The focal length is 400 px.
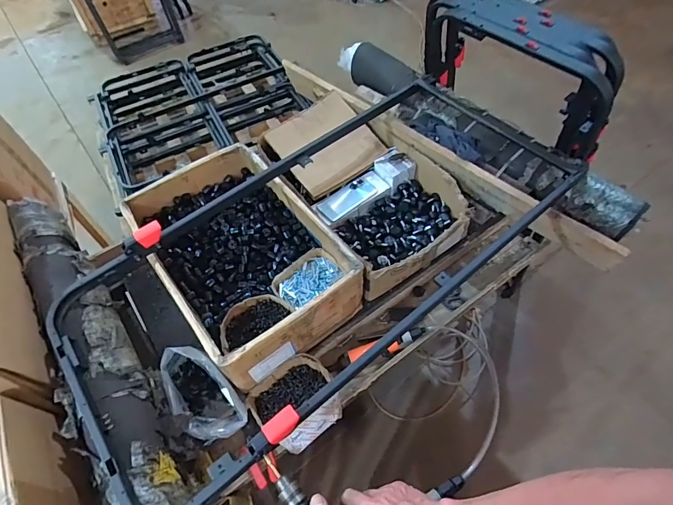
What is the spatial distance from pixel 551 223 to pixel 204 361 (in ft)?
2.733

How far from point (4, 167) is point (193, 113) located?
1.418m

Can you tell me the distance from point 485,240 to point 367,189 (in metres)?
0.367

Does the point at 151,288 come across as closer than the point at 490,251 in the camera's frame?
No

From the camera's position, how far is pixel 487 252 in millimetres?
777

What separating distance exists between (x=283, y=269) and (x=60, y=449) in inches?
21.31

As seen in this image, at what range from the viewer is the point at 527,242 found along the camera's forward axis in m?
1.149

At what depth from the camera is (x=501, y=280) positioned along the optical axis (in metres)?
1.029

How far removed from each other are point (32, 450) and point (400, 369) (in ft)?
3.847

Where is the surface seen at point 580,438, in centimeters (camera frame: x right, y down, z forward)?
(87.3, 66.6, 143.2)

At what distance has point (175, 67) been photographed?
2492 millimetres

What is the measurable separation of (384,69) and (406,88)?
0.597 feet

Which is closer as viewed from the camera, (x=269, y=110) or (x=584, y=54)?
(x=584, y=54)

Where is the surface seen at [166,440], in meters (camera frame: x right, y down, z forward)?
(-0.314, 0.348, 0.740)

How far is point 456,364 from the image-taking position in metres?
1.598

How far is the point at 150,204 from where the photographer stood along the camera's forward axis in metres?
1.023

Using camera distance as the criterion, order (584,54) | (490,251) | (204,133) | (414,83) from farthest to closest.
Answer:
(204,133), (414,83), (584,54), (490,251)

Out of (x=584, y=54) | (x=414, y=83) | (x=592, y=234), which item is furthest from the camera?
(x=414, y=83)

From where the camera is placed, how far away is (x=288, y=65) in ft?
4.377

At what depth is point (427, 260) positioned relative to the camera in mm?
964

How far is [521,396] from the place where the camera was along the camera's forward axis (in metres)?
1.514

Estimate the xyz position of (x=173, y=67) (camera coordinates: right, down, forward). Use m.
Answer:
(-1.024, -1.156, 2.504)

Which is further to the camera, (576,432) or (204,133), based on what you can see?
(204,133)
